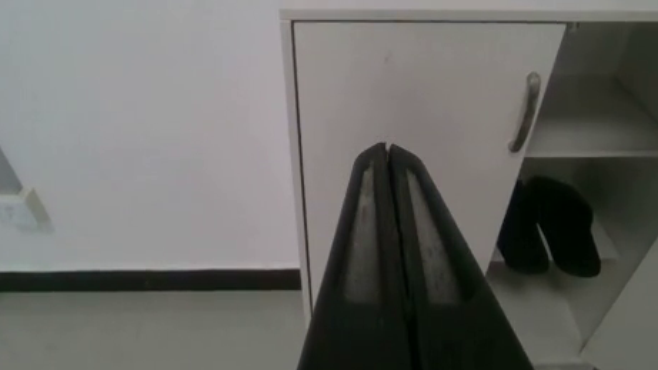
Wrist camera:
| depth at the spot at pixel <578, 263> | 69.2cm |
| proximity winner the spot at pixel <52, 52> vs the spot at pixel <87, 202> | the spot at pixel <52, 52> |
| the spot at pixel <263, 306> z-depth | 104.2cm |
| the spot at pixel <63, 10> z distance from camera | 67.8cm |
